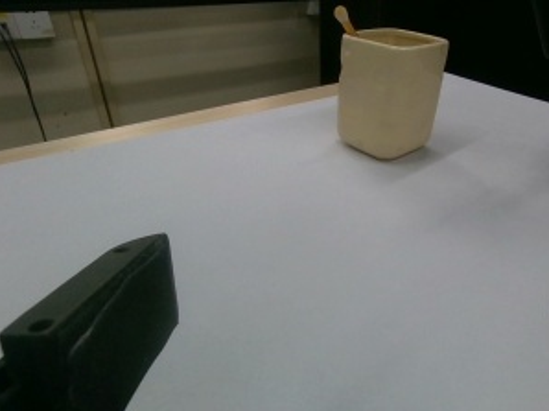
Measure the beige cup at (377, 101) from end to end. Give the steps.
Real size ≈ 13.6 cm
Edge pixels: (368, 153), (391, 28)
Apparent size = √((391 − 368)² + (153 − 28)²) = 127 px
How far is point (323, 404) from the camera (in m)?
0.189
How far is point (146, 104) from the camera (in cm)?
145.4
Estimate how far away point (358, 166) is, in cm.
39.6
